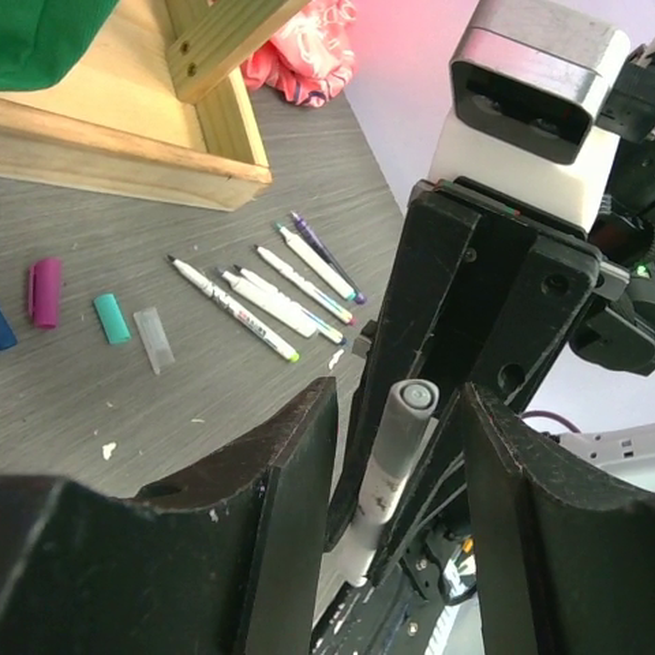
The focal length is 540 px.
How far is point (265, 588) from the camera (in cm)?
7.5
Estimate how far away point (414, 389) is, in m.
0.135
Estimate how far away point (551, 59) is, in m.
0.136
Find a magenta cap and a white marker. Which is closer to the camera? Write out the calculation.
Magenta cap: pixel (45, 273), depth ~ 30.4 cm
White marker: pixel (294, 242), depth ~ 50.9 cm
Depths: 30.4 < 50.9
Closer to the camera: magenta cap
